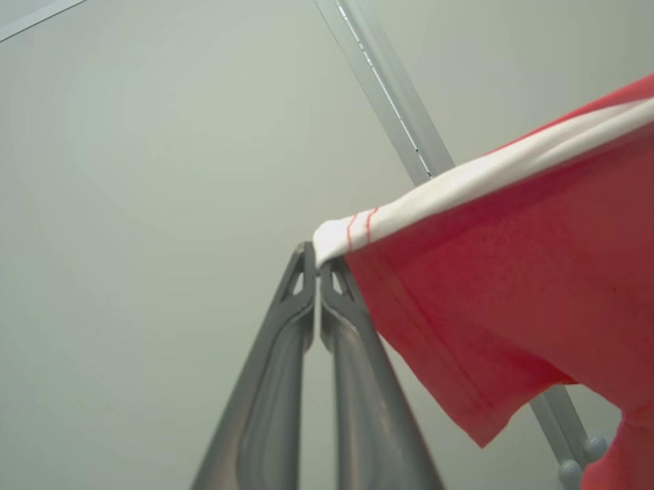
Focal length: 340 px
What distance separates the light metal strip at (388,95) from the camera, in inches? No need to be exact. about 21 in
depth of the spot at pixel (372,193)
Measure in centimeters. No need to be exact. about 53 cm
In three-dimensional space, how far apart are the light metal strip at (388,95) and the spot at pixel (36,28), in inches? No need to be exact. about 22 in
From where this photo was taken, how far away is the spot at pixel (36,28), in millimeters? about 456 mm
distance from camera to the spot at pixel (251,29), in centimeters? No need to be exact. about 51 cm
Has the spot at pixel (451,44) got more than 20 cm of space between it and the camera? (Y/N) Y
